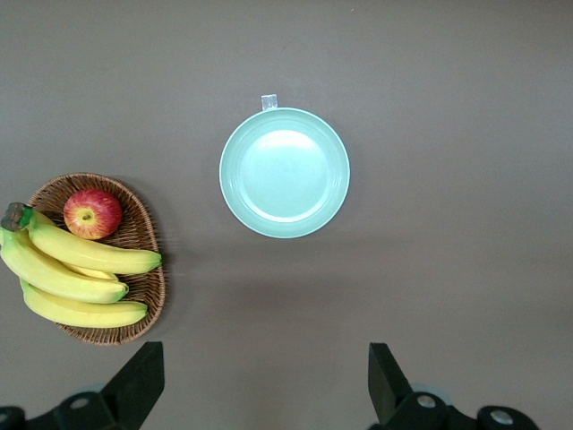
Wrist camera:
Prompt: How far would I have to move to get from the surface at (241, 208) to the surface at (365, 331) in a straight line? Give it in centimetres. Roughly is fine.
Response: 29 centimetres

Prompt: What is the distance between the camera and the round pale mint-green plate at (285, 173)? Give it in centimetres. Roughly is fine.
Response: 54 centimetres

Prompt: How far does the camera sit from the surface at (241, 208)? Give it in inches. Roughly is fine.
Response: 21 inches

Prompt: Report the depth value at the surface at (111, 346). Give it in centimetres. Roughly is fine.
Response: 59 centimetres

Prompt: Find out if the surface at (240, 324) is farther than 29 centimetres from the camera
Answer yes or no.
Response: yes

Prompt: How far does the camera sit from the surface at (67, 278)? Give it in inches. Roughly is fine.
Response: 19 inches

